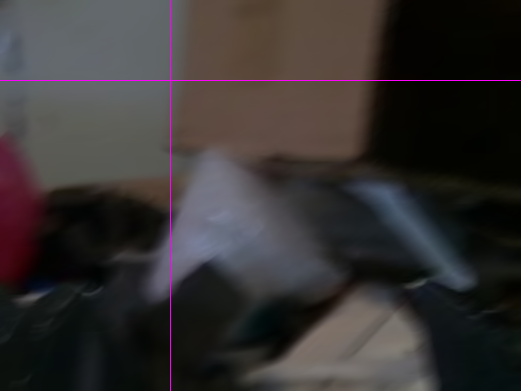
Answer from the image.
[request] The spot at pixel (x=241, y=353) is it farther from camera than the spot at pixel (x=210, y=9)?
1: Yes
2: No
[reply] 2
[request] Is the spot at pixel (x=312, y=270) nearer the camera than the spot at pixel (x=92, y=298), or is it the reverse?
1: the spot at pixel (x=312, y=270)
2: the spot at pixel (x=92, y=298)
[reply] 2
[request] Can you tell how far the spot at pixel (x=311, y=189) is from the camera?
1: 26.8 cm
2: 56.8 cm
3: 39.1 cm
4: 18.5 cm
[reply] 1
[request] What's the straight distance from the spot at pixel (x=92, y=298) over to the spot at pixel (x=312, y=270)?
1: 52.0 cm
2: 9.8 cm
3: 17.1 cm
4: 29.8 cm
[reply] 3
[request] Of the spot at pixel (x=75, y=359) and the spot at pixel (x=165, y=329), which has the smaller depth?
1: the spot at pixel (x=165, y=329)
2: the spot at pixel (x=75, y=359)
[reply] 2
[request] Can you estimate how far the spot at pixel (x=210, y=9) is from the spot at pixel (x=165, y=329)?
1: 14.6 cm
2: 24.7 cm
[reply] 2
